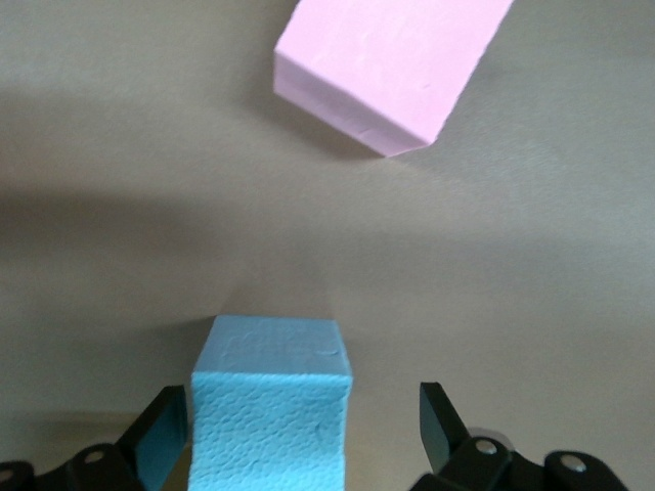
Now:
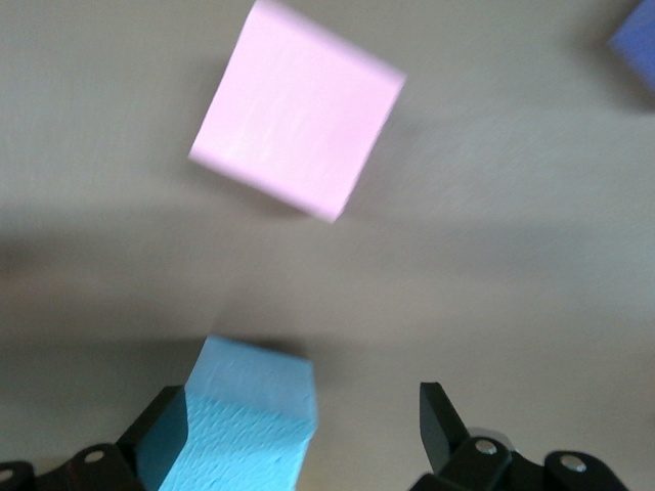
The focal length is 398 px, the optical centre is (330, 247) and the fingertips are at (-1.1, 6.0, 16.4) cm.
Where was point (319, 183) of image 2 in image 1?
[421, 96]
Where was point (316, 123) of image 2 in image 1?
[424, 24]
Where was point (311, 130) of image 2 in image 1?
[417, 32]
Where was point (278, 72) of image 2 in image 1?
out of view
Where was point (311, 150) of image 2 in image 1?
[415, 57]
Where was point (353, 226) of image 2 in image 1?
[417, 176]
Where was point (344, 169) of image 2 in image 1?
[450, 82]
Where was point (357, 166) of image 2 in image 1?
[465, 79]
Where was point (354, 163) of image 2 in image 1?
[462, 75]
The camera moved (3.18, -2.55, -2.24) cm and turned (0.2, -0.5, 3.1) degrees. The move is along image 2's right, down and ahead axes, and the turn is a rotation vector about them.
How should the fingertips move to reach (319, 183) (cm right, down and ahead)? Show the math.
In image 1: (421, 96)
Lens distortion: small
Corrected for the turn = (421, 96) rotated by (-0.2, 0.5, -3.1) degrees = (416, 93)
Disparity in x = 416 - 319 = 97 px
Pixels from centre = 416 - 330 = 86 px
Depth = (focal length * move right - pixels from centre * move ahead) / disparity = (398 * 3.18 - 86 * (-2.24)) / 97 = (1265.64 - (-192.64)) / 97 = 1458.28 / 97 = 15.0 cm
Right of the camera = (x - centre x) * depth / focal length = (319 - 330) * 15.0 / 398 = -0.4 cm
Down from the camera = (y - centre y) * depth / focal length = (183 - 247) * 15.0 / 398 = -2.4 cm
Offset = (right, down, depth) - fingertips = (-0.4, -2.4, 15.0) - (-1.1, 6.0, 16.4) = (0.7, -8.4, -1.4) cm
Would the fingertips close on that exact spot? no
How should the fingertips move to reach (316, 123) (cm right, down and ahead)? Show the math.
In image 1: (424, 24)
Lens distortion: small
Corrected for the turn = (424, 24) rotated by (-0.2, 0.5, -3.1) degrees = (415, 21)
Disparity in y = 21 - 123 = -102 px
Pixels from centre = 21 - 247 = -226 px
Depth = (focal length * move down - pixels from centre * move ahead) / disparity = (398 * (-2.55) - (-226) * (-2.24)) / (-102) = (-1014.9 - 506.24) / (-102) = -1521.14 / (-102) = 14.9 cm
Right of the camera = (x - centre x) * depth / focal length = (316 - 330) * 14.9 / 398 = -0.5 cm
Down from the camera = (y - centre y) * depth / focal length = (123 - 247) * 14.9 / 398 = -4.6 cm
Offset = (right, down, depth) - fingertips = (-0.5, -4.6, 14.9) - (-1.1, 6.0, 16.4) = (0.6, -10.6, -1.5) cm
Would the fingertips close on that exact spot? no
